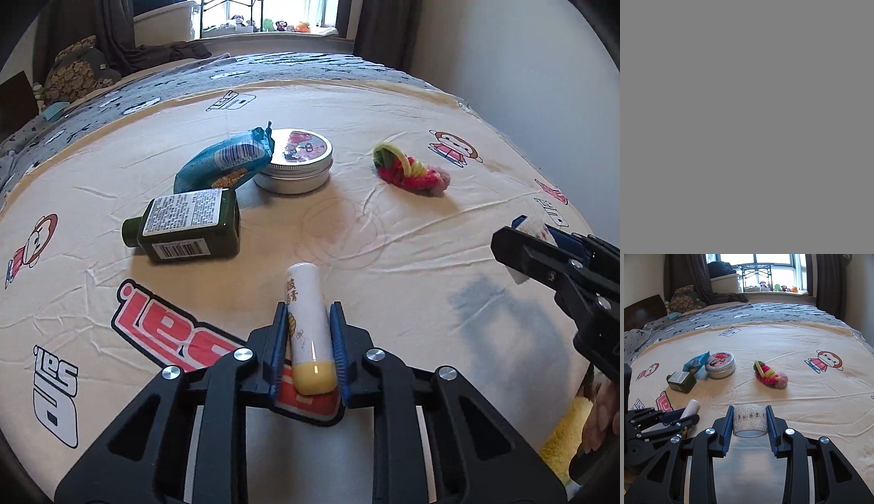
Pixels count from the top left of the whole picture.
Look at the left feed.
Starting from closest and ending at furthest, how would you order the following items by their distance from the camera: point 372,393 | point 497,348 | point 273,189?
point 372,393, point 497,348, point 273,189

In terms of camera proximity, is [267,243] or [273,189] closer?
[267,243]

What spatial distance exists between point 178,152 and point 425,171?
253 millimetres

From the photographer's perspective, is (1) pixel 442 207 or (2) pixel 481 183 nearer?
(1) pixel 442 207

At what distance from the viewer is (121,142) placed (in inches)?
9.70

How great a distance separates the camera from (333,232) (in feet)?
0.525

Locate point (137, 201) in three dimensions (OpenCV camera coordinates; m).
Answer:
(-0.154, -0.043, 0.168)

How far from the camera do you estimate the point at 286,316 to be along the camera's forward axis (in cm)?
10.7

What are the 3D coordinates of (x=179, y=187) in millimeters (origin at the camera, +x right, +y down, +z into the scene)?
(-94, -45, 149)

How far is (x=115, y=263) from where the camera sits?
12.9 centimetres

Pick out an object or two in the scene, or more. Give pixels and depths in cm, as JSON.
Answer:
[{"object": "white lip balm stick", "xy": [307, 321], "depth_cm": 10.5}, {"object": "cream bed sheet", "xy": [387, 101], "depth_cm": 38.2}, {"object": "round metal tin", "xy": [297, 161], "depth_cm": 16.1}, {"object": "green bottle", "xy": [186, 224], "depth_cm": 12.0}, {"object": "teal snack wrapper", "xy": [223, 157], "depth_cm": 14.2}]

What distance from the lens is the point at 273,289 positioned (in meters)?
0.130

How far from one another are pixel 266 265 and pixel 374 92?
464mm

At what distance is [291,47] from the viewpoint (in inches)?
43.36

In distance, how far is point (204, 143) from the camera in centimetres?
22.7

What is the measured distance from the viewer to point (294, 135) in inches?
7.37

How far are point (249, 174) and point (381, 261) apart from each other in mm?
102

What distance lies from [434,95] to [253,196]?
1.870 ft
